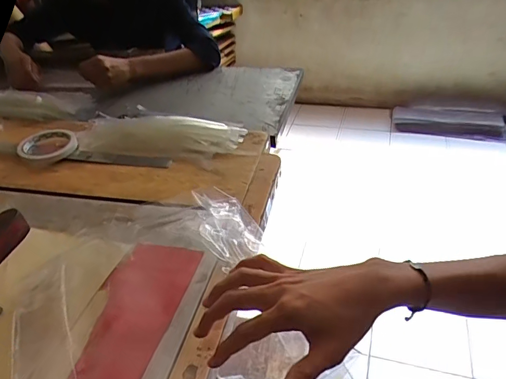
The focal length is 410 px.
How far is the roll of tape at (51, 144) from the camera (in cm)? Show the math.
Opposite edges: (16, 150), (78, 143)
Actual size: about 11.2 cm
Size in pixels = sqrt((78 - 16)^2 + (150 - 143)^2) = 62 px
Depth = focal length * actual size / size in pixels = 410 * 11.2 / 62 = 74.1 cm
